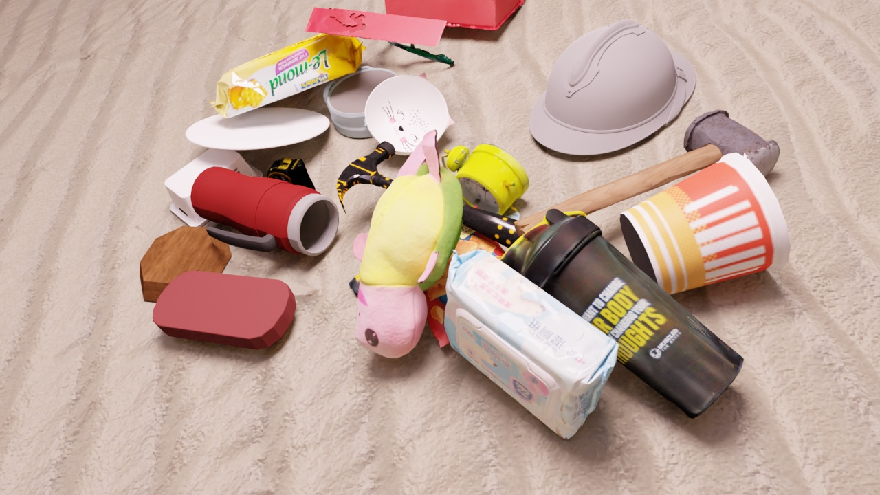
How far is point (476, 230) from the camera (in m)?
0.75
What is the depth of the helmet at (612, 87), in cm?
83.9
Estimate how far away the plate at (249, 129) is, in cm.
94.9
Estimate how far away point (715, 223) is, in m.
0.58
